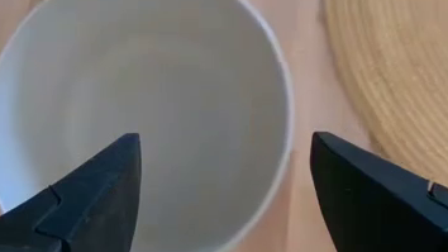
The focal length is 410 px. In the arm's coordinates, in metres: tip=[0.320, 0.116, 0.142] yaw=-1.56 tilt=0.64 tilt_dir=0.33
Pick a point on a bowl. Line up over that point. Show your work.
Bowl: at (136, 113)
Where the gripper would land: (271, 174)
Error right in the image ≈ -0.089 m
Error up in the image ≈ 0.041 m
Image right, in the arm's axes = (cos(yaw), sin(yaw)) = (cos(-1.56), sin(-1.56)) = (0.011, -1.000)
Image up, in the arm's axes = (-sin(yaw), cos(yaw)) = (1.000, 0.011)
Move = error right · image right + error up · image up = -0.089 · (0.011, -1.000) + 0.041 · (1.000, 0.011) = (0.040, 0.089) m
Target = tip + move = (0.320, 0.116) + (0.040, 0.089) = (0.360, 0.205) m
Distance to move = √(0.040² + 0.089²) = 0.098 m
Lined up before the move (within 0.02 m)? 0.098 ≥ 0.02, so no
